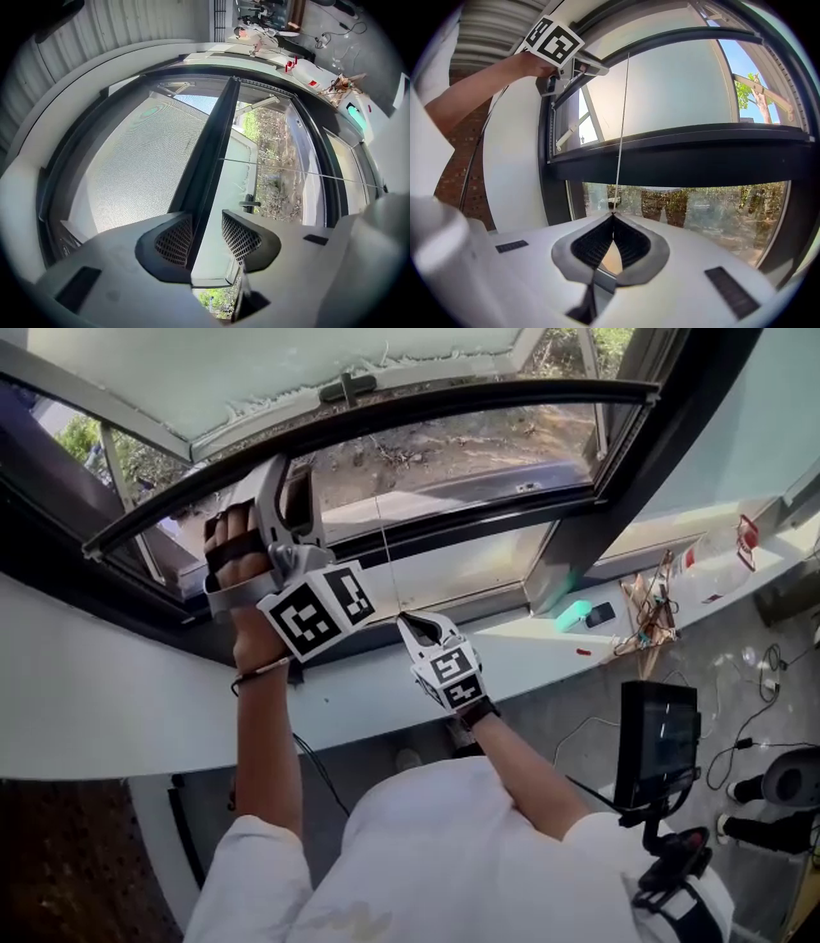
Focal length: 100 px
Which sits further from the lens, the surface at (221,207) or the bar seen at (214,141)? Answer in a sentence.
Of the bar seen at (214,141) and the surface at (221,207), the camera is farther from the surface at (221,207).
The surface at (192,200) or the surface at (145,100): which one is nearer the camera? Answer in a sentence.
Of the surface at (192,200) and the surface at (145,100), the camera is closer to the surface at (192,200).
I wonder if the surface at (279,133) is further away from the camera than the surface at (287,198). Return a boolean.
True
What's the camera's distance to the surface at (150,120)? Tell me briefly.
The camera depth at the surface at (150,120) is 16.8 in.
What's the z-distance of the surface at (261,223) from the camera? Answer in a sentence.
The picture puts the surface at (261,223) at a depth of 2.5 in.
